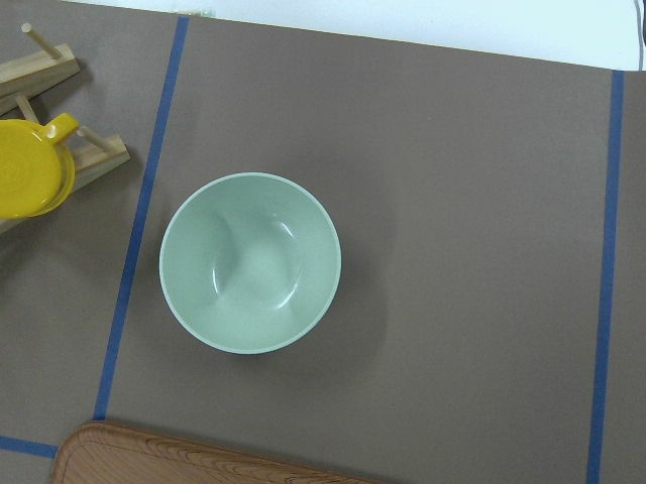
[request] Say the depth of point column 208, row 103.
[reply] 42.4 cm.
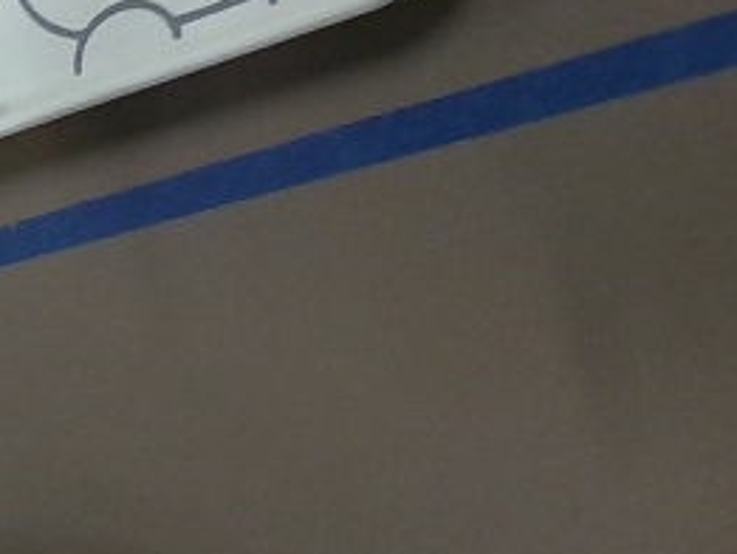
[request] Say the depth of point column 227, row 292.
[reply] 28.4 cm.
